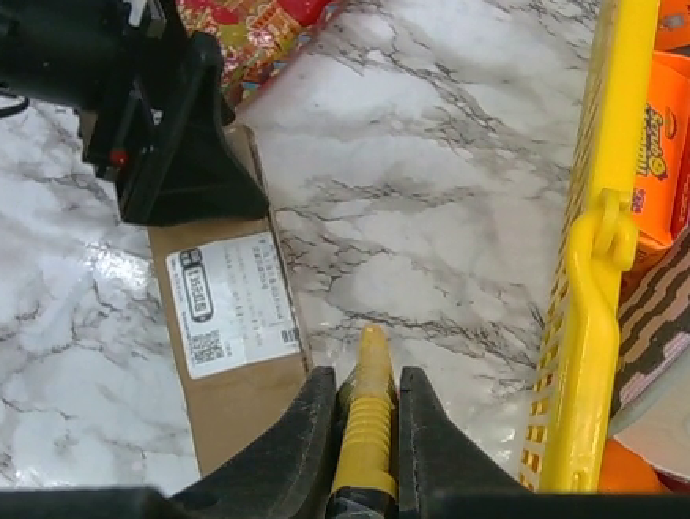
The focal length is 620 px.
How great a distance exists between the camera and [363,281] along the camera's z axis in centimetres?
43.4

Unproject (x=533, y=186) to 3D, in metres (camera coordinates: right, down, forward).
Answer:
(0.137, -0.052, 0.444)

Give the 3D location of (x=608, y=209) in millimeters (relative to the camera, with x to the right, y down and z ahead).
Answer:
(79, -15, 181)

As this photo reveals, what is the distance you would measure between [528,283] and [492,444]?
4.46 inches

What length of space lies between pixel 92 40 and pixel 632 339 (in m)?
0.276

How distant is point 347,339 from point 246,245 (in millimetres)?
100

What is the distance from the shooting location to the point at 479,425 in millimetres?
398

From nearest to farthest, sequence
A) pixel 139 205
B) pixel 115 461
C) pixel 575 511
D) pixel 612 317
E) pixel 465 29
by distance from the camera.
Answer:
1. pixel 575 511
2. pixel 612 317
3. pixel 139 205
4. pixel 115 461
5. pixel 465 29

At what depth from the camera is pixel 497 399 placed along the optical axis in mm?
402

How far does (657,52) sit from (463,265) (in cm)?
18.2

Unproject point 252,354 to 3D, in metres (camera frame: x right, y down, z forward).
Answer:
(-0.052, 0.054, 0.354)

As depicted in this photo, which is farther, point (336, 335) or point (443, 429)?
point (336, 335)

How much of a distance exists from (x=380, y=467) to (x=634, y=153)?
151 millimetres

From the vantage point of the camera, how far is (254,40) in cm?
45.0

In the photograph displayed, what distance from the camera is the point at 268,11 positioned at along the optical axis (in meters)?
0.454

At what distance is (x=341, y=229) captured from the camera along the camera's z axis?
0.447m

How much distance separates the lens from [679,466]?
30.3cm

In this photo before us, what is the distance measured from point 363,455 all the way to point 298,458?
11mm

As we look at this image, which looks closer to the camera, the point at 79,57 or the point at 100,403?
the point at 79,57

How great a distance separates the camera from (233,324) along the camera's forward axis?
0.360m

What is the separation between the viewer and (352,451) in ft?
0.324

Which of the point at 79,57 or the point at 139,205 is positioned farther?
the point at 139,205

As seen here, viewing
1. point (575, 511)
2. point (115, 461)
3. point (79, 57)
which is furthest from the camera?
point (115, 461)
